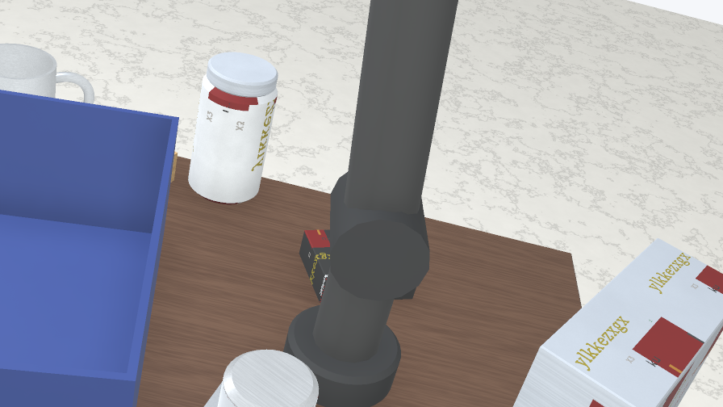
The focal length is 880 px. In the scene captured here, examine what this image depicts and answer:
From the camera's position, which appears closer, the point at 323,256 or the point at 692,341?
the point at 692,341

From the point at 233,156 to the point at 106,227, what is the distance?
0.130 m

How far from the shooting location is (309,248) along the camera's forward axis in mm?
779

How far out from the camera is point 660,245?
0.546m

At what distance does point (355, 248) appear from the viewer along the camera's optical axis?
0.580 m

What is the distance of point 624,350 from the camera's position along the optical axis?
0.448 m

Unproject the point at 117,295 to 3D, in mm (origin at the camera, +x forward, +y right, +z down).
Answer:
(701, -195, 73)

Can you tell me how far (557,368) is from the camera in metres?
0.434

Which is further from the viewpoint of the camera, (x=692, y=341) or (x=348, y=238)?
(x=348, y=238)

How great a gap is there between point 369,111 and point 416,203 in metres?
0.077

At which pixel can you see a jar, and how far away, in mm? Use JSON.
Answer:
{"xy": [232, 127], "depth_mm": 794}

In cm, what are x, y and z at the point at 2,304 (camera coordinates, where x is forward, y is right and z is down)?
(66.4, -27.2, 7.6)

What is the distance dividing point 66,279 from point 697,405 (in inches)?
71.76

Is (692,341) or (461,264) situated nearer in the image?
(692,341)

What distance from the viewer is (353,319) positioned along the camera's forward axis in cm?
62.8

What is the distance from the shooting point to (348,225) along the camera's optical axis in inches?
22.66

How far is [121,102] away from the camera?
271.5 centimetres

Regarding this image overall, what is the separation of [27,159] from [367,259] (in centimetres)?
32.1
